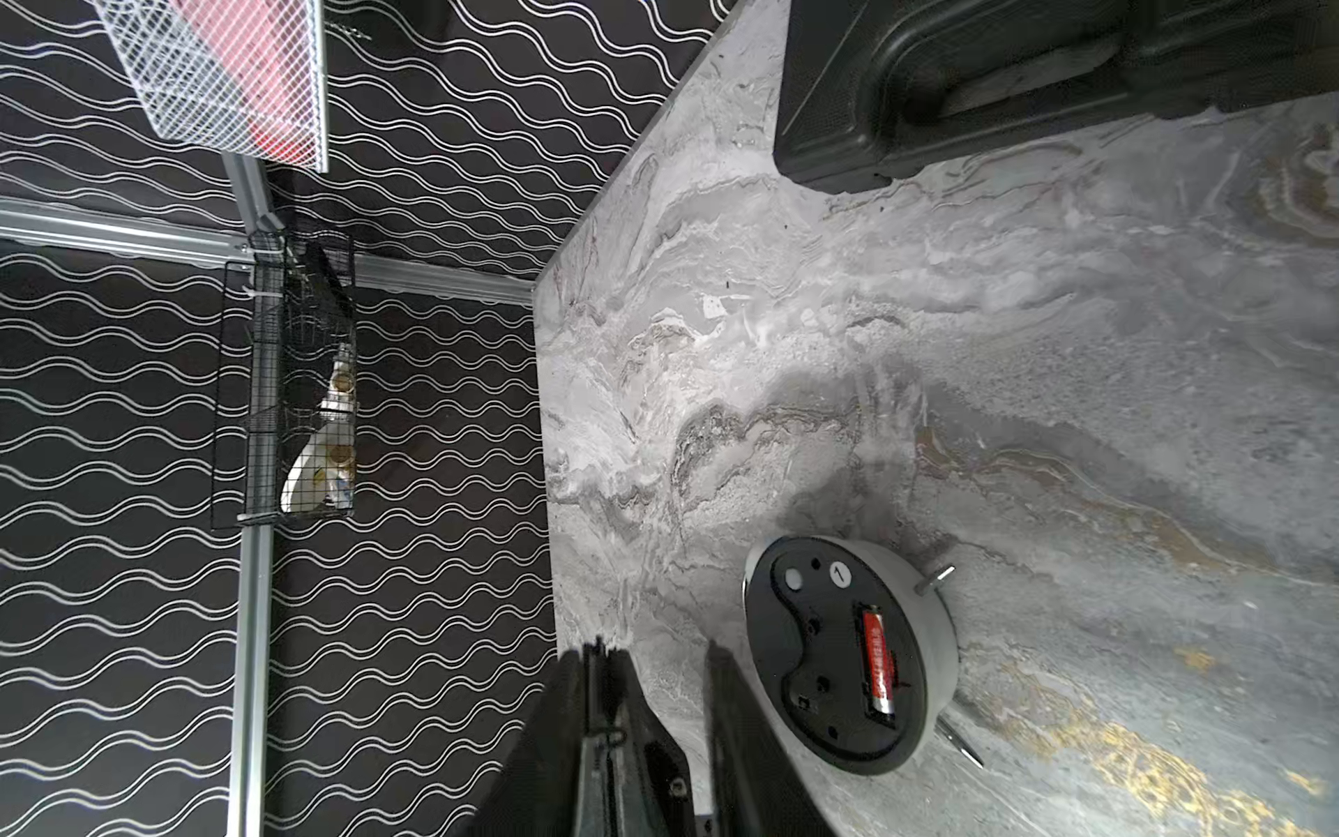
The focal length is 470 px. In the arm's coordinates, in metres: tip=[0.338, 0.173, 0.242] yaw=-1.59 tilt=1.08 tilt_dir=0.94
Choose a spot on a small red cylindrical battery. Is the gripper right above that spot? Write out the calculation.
Small red cylindrical battery: pixel (876, 646)
Going straight down, the gripper lands at: (1067, 547)
Offset right in the image ≈ -0.068 m
Offset up in the image ≈ -0.054 m
Image right, in the arm's axes = (cos(yaw), sin(yaw)) = (cos(-1.59), sin(-1.59)) = (-0.019, -1.000)
Image up, in the arm's axes = (-sin(yaw), cos(yaw)) = (1.000, -0.019)
Move = offset right × image right + offset up × image up = -0.068 × (-0.019, -1.000) + (-0.054) × (1.000, -0.019) = (-0.053, 0.069) m
Target = tip + move = (0.338, 0.173) + (-0.053, 0.069) = (0.285, 0.242) m
Length of the move = √((-0.053)² + 0.069²) = 0.087 m
Lined up (within 0.02 m)? 0.087 ≥ 0.02, so no
